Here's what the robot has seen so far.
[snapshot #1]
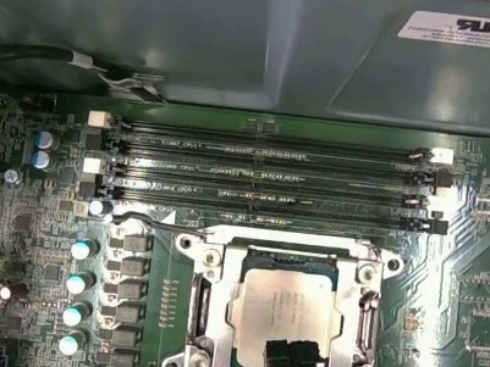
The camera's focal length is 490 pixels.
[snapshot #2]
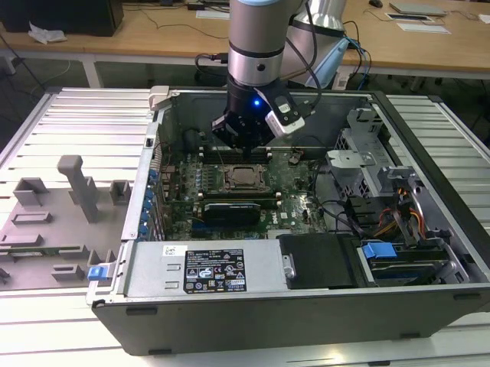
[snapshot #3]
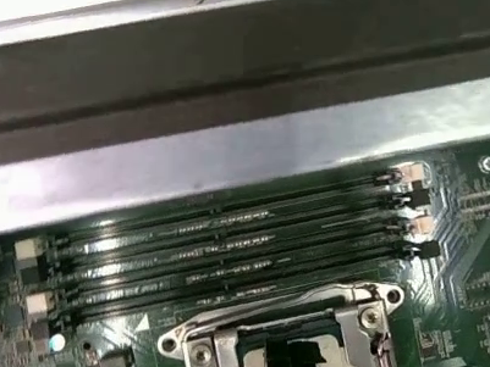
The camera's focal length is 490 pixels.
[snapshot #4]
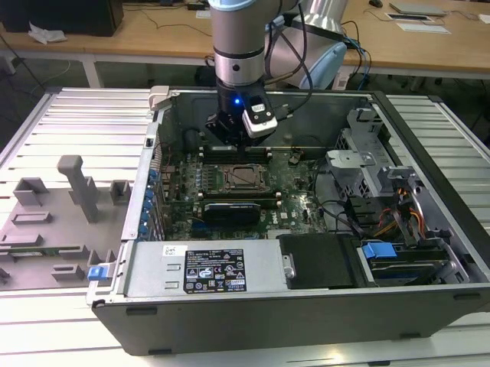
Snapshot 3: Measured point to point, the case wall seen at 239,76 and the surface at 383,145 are 1.7 cm apart.
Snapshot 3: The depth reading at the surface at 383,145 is 5.1 cm.
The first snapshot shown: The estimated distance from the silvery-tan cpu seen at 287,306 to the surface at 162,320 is 5.7 cm.
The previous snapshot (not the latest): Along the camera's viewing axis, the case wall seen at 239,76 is 4.9 cm out.
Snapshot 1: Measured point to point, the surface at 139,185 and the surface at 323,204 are 8.3 cm apart.
